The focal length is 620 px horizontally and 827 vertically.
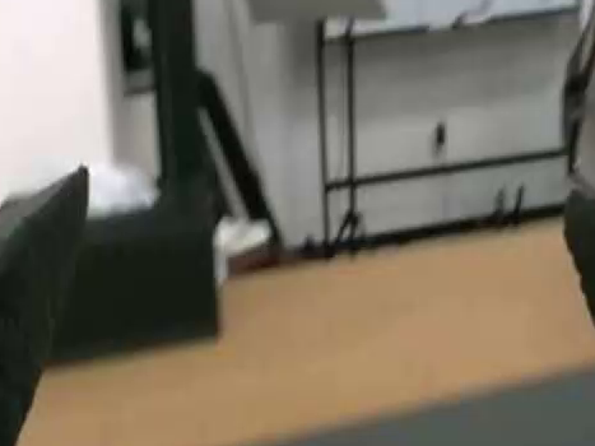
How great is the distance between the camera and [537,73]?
3.344 m

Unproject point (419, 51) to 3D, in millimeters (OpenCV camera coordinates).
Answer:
(619, -656, 3177)

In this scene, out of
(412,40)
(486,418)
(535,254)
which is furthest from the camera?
(412,40)

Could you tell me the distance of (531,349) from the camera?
0.572m

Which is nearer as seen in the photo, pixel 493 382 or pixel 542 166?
pixel 493 382

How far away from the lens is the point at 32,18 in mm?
622

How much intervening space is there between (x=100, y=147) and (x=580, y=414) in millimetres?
501

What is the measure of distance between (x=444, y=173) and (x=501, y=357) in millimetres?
2785

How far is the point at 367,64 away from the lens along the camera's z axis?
3114 millimetres

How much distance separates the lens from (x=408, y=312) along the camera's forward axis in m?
0.643

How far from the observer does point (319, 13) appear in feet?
6.170

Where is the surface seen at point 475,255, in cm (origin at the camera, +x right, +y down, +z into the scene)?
(21.7, 2.9, 77.0)

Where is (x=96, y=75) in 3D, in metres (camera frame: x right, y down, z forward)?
(-0.214, -0.118, 0.652)

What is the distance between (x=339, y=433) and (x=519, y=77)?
123.94 inches

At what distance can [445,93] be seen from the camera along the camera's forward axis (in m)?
3.255

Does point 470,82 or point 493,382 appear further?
point 470,82

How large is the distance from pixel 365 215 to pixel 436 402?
8.924 ft

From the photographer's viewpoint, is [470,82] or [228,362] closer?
[228,362]

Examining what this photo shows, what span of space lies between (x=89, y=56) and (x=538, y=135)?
3180 mm

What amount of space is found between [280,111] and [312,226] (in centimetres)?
48.4

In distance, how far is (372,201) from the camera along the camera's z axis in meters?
3.271

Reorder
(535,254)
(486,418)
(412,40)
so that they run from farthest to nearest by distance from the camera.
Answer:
(412,40)
(535,254)
(486,418)

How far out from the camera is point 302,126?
10.450 ft
